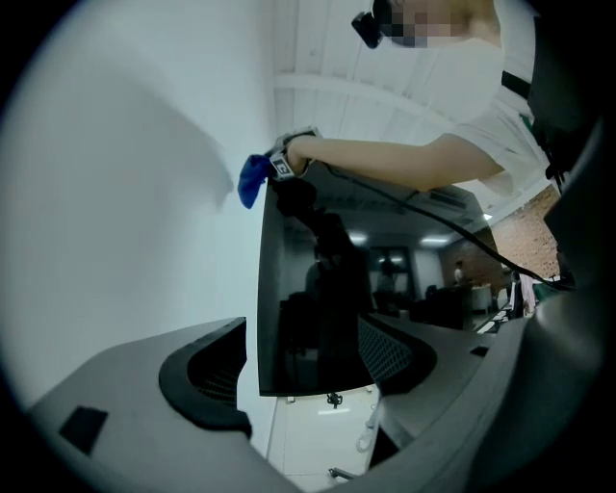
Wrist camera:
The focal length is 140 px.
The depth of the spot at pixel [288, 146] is 30.5 centimetres.
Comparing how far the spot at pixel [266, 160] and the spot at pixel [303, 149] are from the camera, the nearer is the spot at pixel [303, 149].
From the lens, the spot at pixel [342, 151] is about 25.3 centimetres away.
